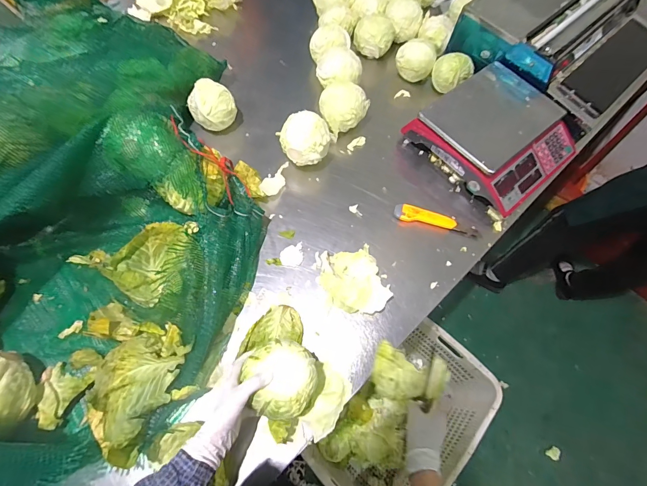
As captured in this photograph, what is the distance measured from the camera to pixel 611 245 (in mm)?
1355

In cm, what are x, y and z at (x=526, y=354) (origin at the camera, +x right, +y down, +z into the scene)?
(87.5, 48.3, 149.8)

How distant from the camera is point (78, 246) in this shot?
0.73m

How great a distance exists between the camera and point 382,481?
122.5 centimetres

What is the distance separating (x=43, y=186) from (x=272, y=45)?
2.441 ft

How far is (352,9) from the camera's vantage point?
101.6 cm

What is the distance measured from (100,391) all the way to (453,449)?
104.9cm

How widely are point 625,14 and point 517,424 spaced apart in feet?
4.67

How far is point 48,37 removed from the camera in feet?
3.14

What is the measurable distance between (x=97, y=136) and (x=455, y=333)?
5.024 ft

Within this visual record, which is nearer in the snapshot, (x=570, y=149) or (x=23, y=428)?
(x=23, y=428)

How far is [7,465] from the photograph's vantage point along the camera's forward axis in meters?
0.46

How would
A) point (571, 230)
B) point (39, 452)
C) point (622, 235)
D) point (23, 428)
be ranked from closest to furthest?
point (39, 452) → point (23, 428) → point (622, 235) → point (571, 230)

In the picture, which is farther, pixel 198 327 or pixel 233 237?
pixel 233 237

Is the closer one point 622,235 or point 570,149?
point 570,149

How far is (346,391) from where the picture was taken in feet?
2.11

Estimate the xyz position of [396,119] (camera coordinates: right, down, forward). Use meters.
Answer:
(0.196, -0.334, 0.938)

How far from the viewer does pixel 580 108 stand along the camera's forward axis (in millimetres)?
863

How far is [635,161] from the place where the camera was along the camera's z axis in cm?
164.1

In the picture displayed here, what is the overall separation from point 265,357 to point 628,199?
3.945 ft

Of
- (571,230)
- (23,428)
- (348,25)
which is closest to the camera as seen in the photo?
(23,428)

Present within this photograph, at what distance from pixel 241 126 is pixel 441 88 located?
0.55 meters

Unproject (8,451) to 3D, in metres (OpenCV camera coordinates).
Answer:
(-0.415, 0.274, 0.457)
